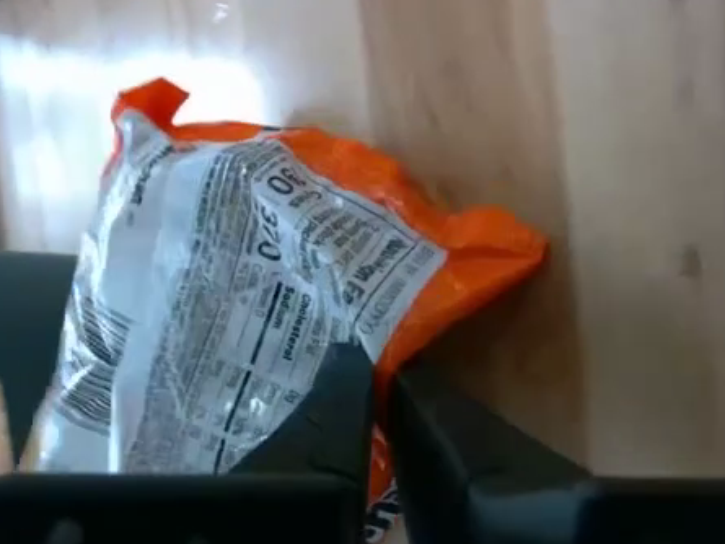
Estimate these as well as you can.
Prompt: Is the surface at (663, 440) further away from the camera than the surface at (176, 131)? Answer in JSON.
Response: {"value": false}

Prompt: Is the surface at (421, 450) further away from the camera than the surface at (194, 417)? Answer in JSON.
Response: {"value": false}

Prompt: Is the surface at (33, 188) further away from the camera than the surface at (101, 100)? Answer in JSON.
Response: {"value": true}

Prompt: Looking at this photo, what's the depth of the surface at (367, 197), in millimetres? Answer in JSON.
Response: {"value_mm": 110}

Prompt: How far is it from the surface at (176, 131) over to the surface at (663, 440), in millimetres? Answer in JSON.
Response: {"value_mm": 124}

